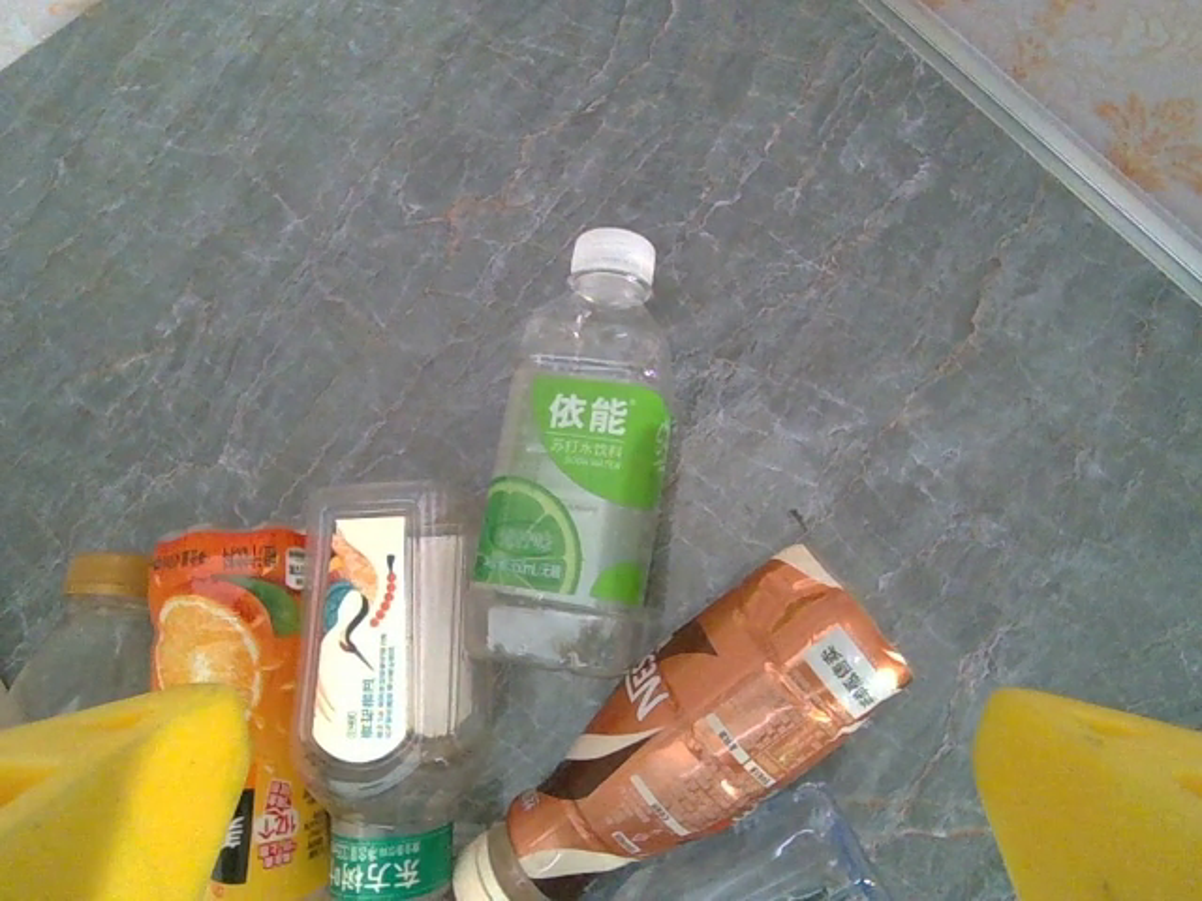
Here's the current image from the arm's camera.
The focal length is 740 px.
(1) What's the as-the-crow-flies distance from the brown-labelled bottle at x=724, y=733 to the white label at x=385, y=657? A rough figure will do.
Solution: ~4in.
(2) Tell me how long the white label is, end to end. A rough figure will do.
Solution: ~3in.
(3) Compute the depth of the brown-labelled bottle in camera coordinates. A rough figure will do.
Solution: ~8in.
